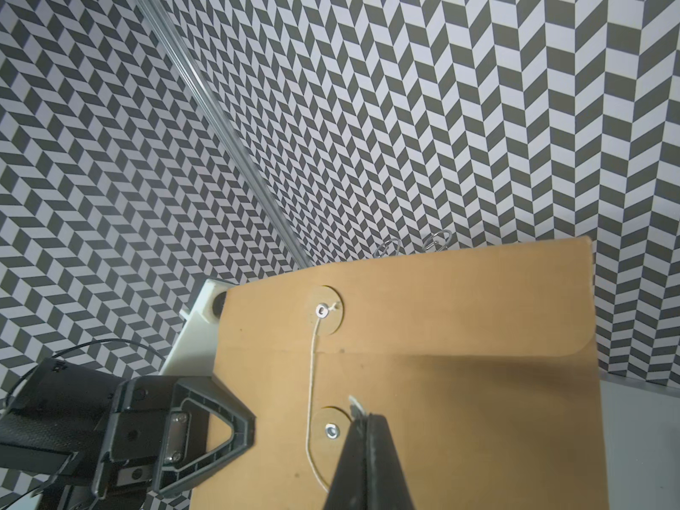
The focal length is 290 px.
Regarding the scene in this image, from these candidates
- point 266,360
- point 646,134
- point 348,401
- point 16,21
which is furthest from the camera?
point 16,21

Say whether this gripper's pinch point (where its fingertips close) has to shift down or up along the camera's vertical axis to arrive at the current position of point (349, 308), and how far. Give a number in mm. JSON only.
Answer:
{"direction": "up", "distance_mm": 28}

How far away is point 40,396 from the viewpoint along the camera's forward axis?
0.603ft

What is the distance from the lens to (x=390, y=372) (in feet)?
0.411

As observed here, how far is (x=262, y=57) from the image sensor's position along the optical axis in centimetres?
53.5

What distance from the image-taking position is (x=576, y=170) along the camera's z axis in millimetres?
348

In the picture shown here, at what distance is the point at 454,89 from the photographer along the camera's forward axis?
378mm

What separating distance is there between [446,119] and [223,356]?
1.302ft

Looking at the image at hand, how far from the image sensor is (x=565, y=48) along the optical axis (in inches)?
11.61

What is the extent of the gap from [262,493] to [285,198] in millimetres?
683

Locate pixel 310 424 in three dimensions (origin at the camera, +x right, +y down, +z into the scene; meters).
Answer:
(-0.015, 0.081, 0.143)

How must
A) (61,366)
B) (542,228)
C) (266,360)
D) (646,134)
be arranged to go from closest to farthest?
1. (266,360)
2. (61,366)
3. (646,134)
4. (542,228)

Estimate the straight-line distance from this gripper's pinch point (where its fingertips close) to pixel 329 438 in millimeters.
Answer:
53

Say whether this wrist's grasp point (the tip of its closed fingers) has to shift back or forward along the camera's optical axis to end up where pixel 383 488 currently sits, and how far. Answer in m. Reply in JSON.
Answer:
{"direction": "back", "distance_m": 0.030}

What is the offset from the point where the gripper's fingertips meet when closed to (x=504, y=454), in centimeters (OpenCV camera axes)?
(5.2, 1.1, 0.4)

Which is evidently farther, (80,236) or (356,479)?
(80,236)

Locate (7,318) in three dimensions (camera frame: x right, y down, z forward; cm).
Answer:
(-56.2, 10.1, 48.2)

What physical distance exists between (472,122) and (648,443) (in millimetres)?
502

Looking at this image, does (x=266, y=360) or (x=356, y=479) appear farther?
(x=266, y=360)

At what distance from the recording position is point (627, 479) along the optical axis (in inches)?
15.19

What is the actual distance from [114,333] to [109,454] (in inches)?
20.49

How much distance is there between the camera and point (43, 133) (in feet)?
1.662

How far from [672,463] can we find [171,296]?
2.987 feet

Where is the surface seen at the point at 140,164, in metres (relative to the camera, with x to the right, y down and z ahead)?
(-0.423, -0.177, 0.611)

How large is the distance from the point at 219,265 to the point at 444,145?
23.39 inches

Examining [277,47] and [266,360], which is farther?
[277,47]

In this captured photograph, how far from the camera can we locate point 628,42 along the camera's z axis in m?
0.268
